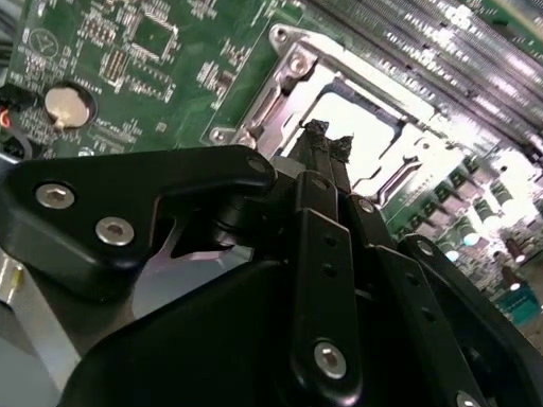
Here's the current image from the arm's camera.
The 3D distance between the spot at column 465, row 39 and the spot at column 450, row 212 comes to 8.7 cm.
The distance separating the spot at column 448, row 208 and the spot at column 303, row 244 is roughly 14.8 cm.
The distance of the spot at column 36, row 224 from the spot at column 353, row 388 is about 5.5 cm.
